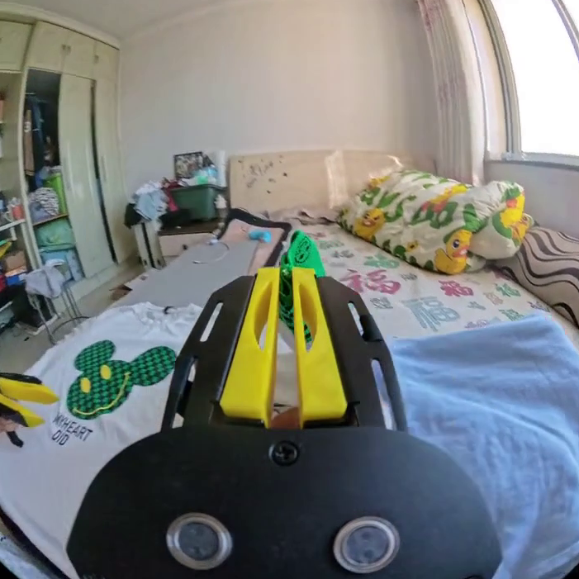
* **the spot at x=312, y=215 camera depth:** 203 cm
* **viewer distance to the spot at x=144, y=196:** 194 cm
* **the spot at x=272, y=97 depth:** 194 cm
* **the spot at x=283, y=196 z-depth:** 231 cm
